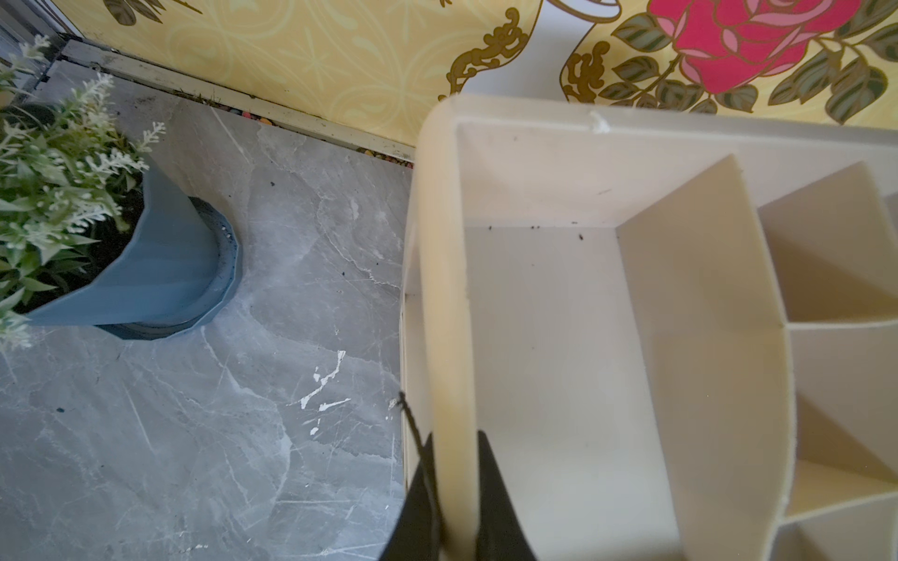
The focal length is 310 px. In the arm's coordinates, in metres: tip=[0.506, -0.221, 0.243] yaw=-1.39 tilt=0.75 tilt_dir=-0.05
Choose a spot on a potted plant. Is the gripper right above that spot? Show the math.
Potted plant: pixel (117, 255)
Where the gripper would land: (452, 450)
Error right in the image ≈ -0.189 m
Error up in the image ≈ 0.085 m
Image right, in the arm's axes = (cos(yaw), sin(yaw)) = (cos(-1.39), sin(-1.39)) = (0.180, -0.984)
Image up, in the arm's axes = (-sin(yaw), cos(yaw)) = (0.984, 0.180)
Move = error right × image right + error up × image up = -0.189 × (0.180, -0.984) + 0.085 × (0.984, 0.180) = (0.050, 0.201) m
New position = tip + move = (0.506, -0.221) + (0.050, 0.201) = (0.556, -0.020) m
Length of the move = √(0.050² + 0.201²) = 0.207 m
Lined up (within 0.02 m)? 0.207 ≥ 0.02, so no
